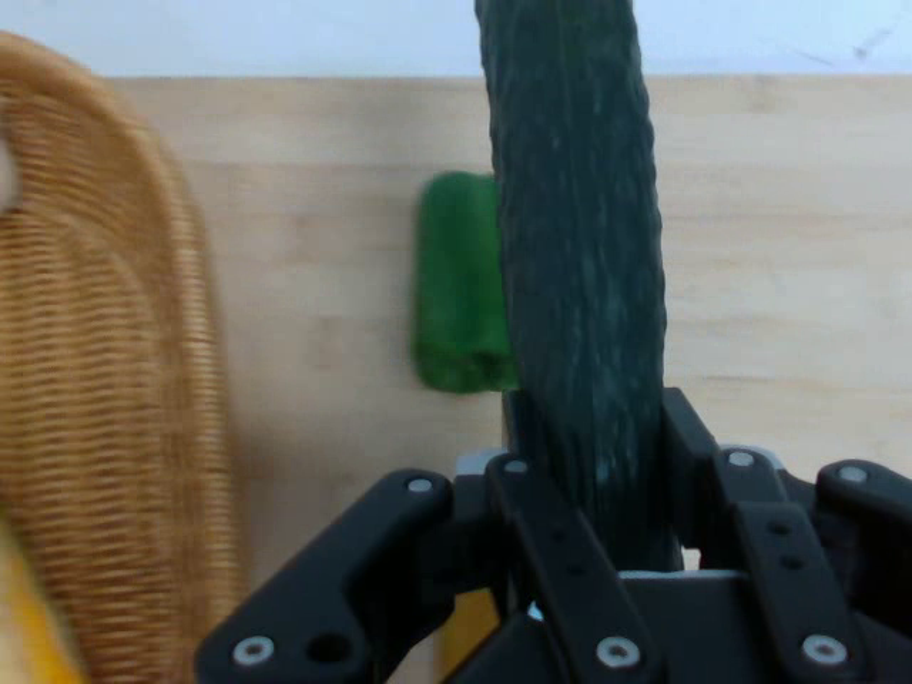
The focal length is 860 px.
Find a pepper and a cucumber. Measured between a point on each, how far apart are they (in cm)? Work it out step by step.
Pepper: pixel (459, 285), depth ≈ 30.3 cm
Cucumber: pixel (577, 257), depth ≈ 17.5 cm
Difference in the image plane ≈ 2.4 cm
Depth difference = 30.3 - 17.5 = 12.8 cm
Distance = √(difference in the image plane² + depth difference²) = √(2.4² + 12.8²) = 13.0 cm
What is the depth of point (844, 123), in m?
0.38
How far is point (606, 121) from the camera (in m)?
0.18
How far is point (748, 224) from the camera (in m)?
0.36
